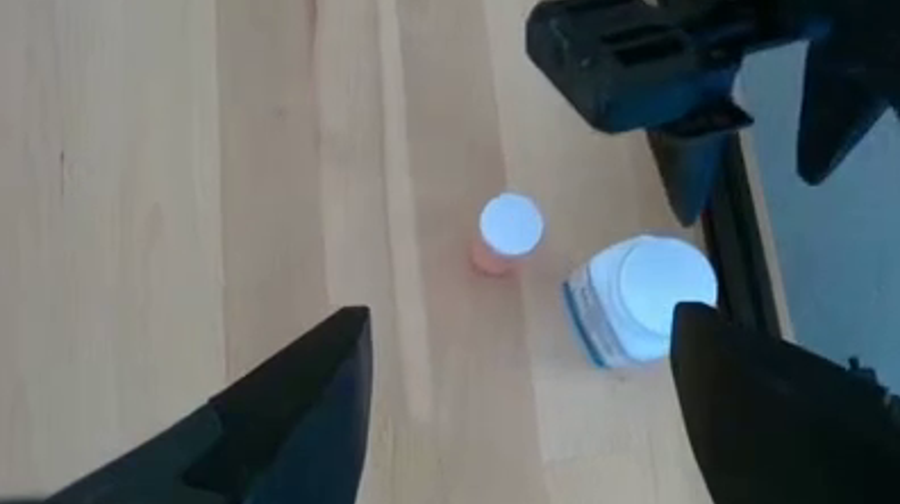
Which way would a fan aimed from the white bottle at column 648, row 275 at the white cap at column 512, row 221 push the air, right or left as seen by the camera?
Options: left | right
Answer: left
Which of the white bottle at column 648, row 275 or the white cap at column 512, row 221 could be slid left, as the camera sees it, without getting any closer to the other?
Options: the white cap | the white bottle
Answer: the white cap
